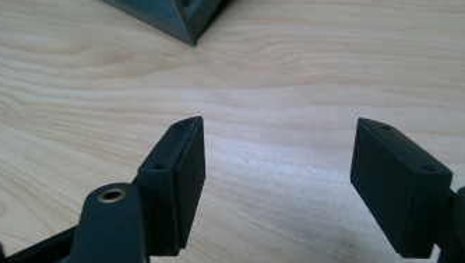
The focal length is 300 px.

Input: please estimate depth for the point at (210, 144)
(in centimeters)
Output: 17.1 centimetres.
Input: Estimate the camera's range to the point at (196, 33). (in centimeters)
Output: 21.9 centimetres.
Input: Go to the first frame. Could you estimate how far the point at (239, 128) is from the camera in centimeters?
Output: 17.2 centimetres.
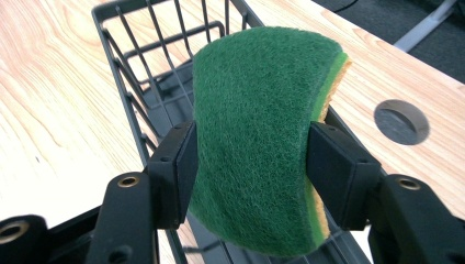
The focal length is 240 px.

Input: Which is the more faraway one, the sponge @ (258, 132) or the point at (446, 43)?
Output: The point at (446, 43).
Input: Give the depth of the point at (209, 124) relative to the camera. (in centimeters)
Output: 11.2 centimetres.
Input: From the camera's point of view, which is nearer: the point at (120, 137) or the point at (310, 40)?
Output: The point at (310, 40).
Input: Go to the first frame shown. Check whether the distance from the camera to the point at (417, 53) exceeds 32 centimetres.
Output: No.
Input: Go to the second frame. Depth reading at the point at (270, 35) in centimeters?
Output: 11.2 centimetres.
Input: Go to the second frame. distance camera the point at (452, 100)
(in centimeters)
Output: 23.7 centimetres.
